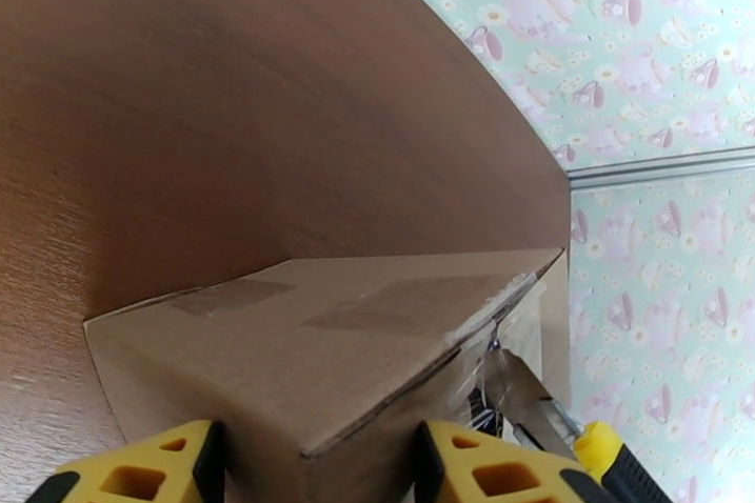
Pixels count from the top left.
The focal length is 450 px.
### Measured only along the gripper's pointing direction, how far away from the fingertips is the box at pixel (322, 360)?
13 millimeters

